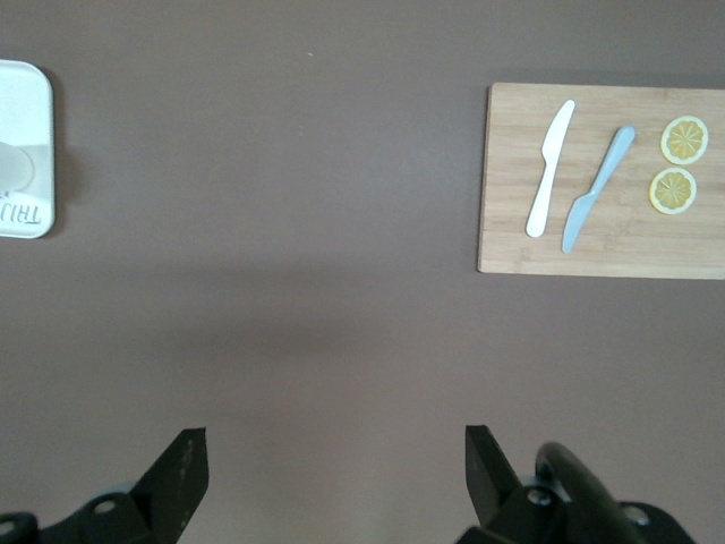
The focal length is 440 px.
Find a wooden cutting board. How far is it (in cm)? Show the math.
Pixel: (630, 240)
Edges: (601, 276), (607, 86)
Span in pixels = √((607 − 601)² + (276 − 86)²) = 190 px
Actual span ≈ 23.9 cm
Distance = focal length × actual span / span in pixels = 440 × 23.9 / 190 = 55.3 cm
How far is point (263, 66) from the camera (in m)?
0.55
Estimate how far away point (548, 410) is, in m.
0.61
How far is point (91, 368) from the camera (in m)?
0.60
